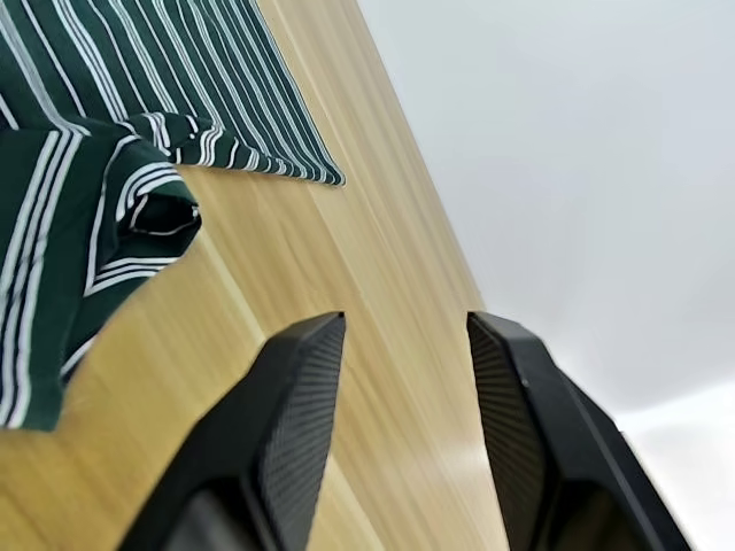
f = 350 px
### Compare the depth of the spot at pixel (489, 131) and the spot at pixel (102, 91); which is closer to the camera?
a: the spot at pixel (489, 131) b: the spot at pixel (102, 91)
b

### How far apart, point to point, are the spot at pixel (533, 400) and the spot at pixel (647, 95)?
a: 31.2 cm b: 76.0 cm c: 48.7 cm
b

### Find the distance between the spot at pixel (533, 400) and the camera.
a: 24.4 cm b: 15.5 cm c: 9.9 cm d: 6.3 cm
d

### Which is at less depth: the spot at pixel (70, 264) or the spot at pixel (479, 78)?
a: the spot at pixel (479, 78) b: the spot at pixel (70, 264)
b

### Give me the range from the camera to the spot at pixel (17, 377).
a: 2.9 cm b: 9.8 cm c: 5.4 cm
b

